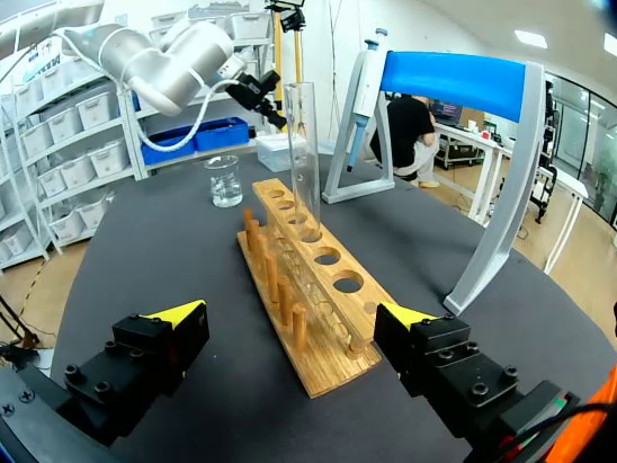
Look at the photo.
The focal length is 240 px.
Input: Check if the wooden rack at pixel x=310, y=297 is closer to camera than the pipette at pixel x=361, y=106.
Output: Yes
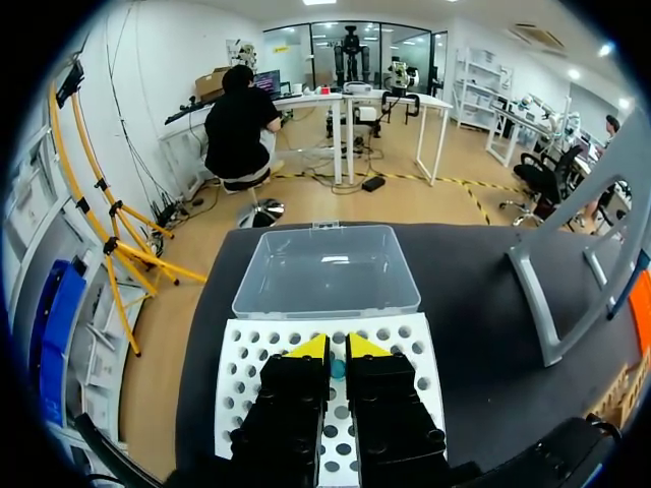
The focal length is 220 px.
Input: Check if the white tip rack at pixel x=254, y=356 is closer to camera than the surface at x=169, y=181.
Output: Yes
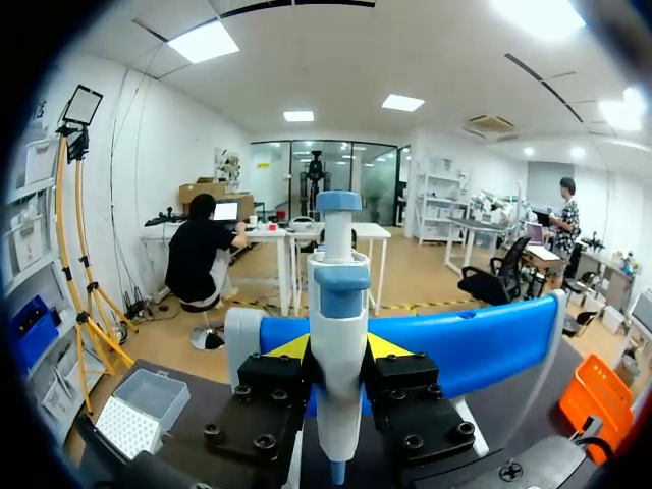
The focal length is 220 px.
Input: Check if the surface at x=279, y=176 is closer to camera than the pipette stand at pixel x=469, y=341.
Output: No
